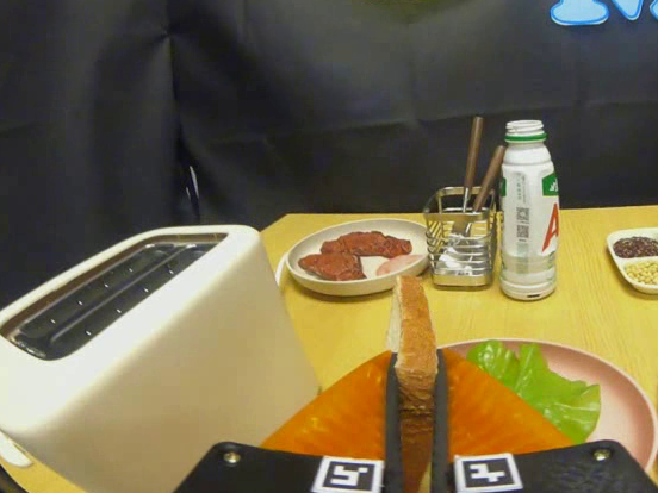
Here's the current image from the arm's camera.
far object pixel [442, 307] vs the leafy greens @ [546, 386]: pixel [442, 307]
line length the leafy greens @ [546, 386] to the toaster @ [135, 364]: 23.5 cm
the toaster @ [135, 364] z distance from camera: 13.6 cm
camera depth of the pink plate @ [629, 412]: 17.4 cm
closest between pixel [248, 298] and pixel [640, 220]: pixel [248, 298]
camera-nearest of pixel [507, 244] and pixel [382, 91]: pixel [507, 244]
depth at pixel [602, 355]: 26.0 cm
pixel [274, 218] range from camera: 92.9 cm
